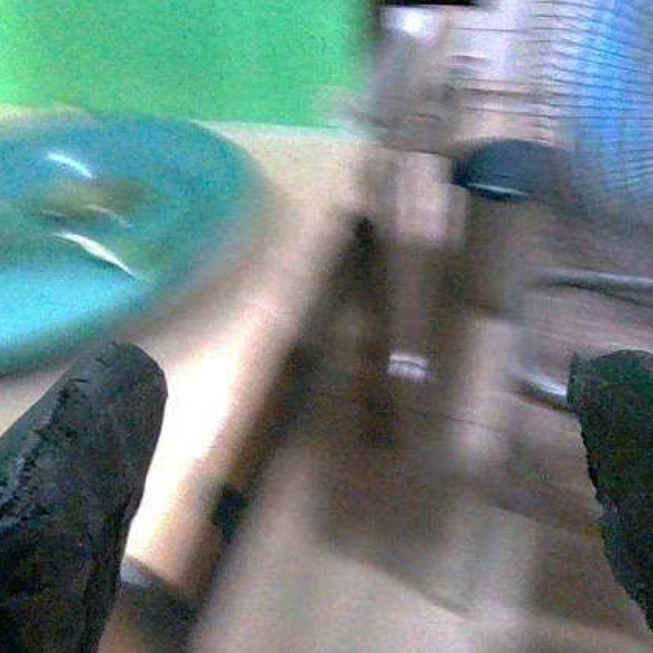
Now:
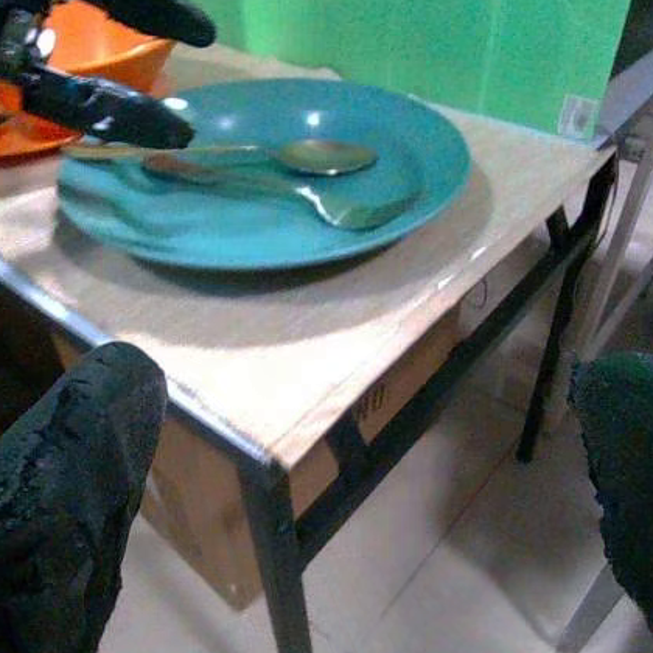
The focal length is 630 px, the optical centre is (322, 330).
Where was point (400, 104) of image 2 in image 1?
[159, 125]
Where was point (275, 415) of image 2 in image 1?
hidden
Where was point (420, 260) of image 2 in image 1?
[222, 282]
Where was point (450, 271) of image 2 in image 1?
[256, 286]
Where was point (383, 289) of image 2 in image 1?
[190, 324]
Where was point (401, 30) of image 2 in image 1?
[142, 50]
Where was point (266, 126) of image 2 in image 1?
[14, 177]
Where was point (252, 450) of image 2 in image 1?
hidden
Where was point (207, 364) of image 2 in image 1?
hidden
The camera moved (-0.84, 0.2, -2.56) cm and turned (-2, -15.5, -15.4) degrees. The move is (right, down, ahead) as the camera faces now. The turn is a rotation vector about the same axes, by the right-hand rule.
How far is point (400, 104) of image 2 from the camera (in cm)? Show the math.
Same point in image 1: (159, 125)
Lens distortion: small
Corrected for the turn = (159, 125) rotated by (2, 15.5, 15.4) degrees = (392, 92)
Disparity in y = 92 − 104 = -12 px
Pixels from centre = 92 − 330 = -238 px
Depth = (focal length × move down − pixels from centre × move ahead) / disparity = (630 × 0.2 − (-238) × (-2.56)) / (-12) = (126 − 609.28) / (-12) = -483.28 / (-12) = 40.3 cm
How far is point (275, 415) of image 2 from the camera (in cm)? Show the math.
Same point in image 1: hidden, so can't triangulate
Depth ≈ 24.6 cm
